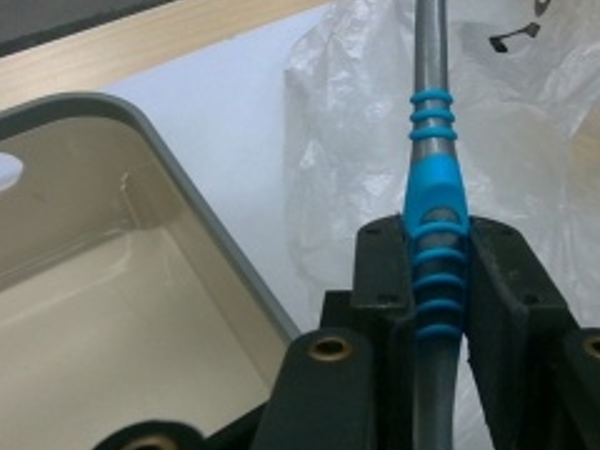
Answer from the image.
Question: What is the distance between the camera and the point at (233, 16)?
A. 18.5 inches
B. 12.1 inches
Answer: A.

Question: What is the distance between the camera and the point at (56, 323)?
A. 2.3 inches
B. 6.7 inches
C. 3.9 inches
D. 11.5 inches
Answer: D.

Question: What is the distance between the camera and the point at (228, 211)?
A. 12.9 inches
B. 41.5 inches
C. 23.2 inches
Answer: A.

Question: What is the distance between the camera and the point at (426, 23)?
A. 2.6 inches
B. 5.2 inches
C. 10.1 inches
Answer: B.

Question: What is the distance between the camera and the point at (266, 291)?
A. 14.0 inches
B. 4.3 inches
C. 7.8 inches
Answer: C.

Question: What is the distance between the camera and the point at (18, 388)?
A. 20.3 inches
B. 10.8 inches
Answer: B.

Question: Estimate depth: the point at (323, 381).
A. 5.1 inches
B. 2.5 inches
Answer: B.

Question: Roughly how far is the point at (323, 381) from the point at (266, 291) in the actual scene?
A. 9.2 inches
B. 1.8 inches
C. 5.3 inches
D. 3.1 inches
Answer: C.

